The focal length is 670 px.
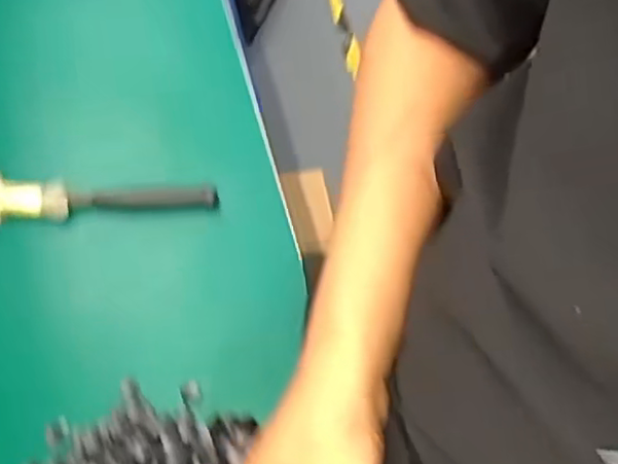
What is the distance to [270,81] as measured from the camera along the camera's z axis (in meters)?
1.49

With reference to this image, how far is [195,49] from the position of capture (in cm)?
83.7

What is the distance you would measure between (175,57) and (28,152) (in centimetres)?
21.3

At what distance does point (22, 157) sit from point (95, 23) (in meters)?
0.19

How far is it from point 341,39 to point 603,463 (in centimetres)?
146.3

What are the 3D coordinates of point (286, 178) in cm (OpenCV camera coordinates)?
(-4.7, -9.8, 124.6)

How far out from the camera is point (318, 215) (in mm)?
1293

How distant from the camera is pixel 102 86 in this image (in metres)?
0.81

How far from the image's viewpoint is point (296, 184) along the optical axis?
1.26m

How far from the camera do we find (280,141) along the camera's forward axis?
145.8cm

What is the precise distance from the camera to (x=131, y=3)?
82.5cm

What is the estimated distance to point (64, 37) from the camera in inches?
32.18

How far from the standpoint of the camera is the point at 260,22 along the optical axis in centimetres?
155.1

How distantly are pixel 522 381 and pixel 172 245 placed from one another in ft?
1.55

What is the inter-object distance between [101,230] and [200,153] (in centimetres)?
19.2

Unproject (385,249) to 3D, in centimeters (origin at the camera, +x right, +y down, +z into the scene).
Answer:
(3.9, 1.0, 36.1)

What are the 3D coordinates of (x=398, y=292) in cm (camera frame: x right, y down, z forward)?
(4.6, 3.2, 35.9)
